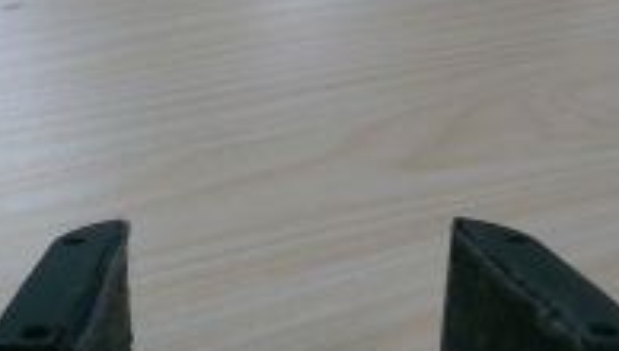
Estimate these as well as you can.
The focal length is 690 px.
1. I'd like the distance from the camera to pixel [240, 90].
0.248 metres
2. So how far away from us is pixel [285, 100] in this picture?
0.247 metres
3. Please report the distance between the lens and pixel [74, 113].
0.224 metres
